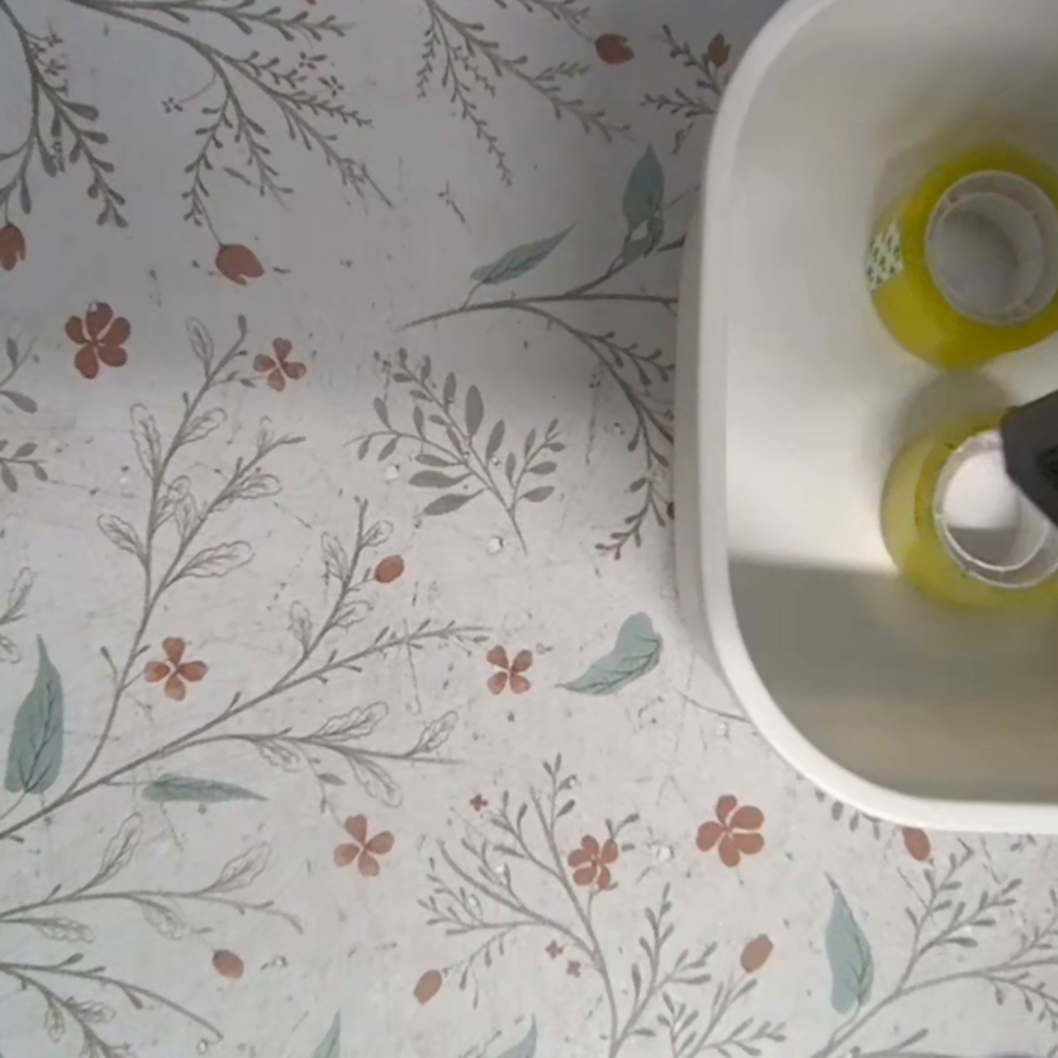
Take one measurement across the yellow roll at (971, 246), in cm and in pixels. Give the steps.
Physical span ≈ 4.6 cm
Edge pixels: (931, 172), (1025, 345)
Apparent span = sqrt((1025 - 931)^2 + (345 - 172)^2) = 197 px
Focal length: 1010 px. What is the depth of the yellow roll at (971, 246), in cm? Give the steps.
Depth = focal length * physical span / apparent span = 1010 * 4.6 / 197 = 23.6 cm
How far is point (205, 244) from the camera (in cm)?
25.8
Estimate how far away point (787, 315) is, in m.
0.261
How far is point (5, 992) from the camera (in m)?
0.247
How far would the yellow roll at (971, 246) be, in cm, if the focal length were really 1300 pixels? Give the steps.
Depth = focal length * physical span / apparent span = 1300 * 4.6 / 197 = 30.4 cm
